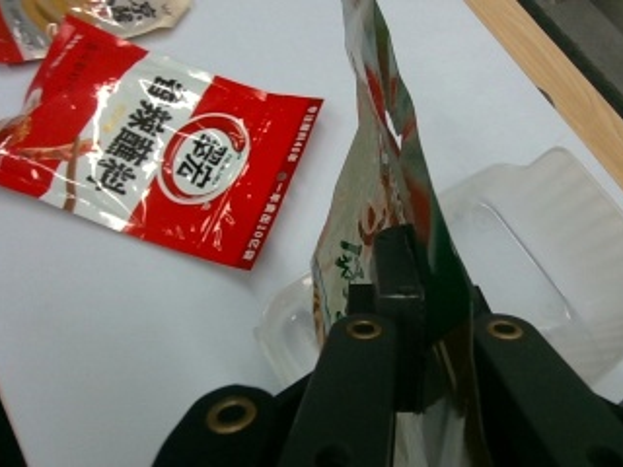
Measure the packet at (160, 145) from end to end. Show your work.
Physical span ~ 20.6 cm
Opposite edges: (26, 101), (284, 187)
Span in pixels = sqrt((284 - 26)**2 + (187 - 101)**2) = 272 px
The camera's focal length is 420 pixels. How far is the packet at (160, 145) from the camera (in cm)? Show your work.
Distance from the camera = focal length * physical span / span in pixels = 420 * 20.6 / 272 = 31.8 cm
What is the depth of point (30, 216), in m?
0.294
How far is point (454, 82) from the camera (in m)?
0.409
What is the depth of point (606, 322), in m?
0.316
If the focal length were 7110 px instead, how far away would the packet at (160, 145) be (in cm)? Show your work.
Distance from the camera = focal length * physical span / span in pixels = 7110 * 20.6 / 272 = 538.5 cm
